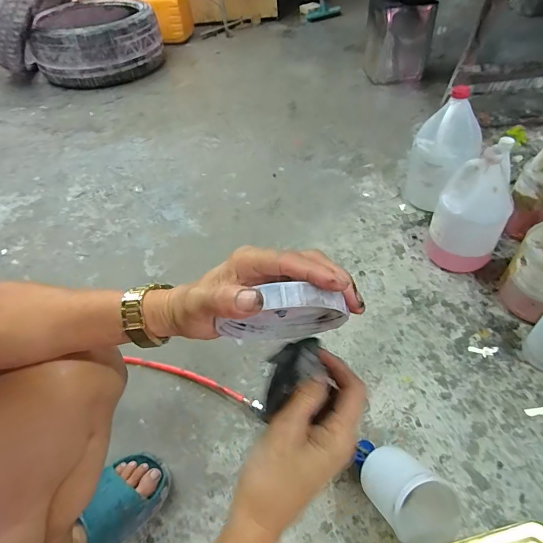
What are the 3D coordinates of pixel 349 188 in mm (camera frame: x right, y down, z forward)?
(249, -263, 1193)

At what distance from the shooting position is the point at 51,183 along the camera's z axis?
1287 mm

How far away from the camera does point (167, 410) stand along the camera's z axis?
742mm

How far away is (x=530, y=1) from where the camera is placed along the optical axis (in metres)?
2.03

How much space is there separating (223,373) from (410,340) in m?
0.41

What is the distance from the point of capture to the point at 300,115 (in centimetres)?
154.0

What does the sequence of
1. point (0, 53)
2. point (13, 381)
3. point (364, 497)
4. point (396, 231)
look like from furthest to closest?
1. point (0, 53)
2. point (396, 231)
3. point (364, 497)
4. point (13, 381)

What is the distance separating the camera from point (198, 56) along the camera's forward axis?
2.02m

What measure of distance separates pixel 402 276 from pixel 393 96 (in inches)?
39.79

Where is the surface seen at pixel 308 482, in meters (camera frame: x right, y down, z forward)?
(0.026, 0.144, 0.258)

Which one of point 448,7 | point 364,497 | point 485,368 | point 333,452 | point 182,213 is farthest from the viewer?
point 448,7

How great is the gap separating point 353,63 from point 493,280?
1.44 meters

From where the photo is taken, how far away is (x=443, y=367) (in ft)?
2.50

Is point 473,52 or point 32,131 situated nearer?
point 473,52

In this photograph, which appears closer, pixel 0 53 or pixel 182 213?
pixel 182 213

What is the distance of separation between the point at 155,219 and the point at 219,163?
0.33 m

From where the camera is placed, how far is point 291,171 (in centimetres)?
125.9

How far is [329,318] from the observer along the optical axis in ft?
1.01

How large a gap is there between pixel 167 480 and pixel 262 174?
0.94 meters

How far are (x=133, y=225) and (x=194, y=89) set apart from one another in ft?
3.03

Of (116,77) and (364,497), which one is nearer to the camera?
(364,497)

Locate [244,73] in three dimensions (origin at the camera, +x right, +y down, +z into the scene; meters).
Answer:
(-0.130, -0.951, 1.808)

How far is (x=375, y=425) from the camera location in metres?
0.70
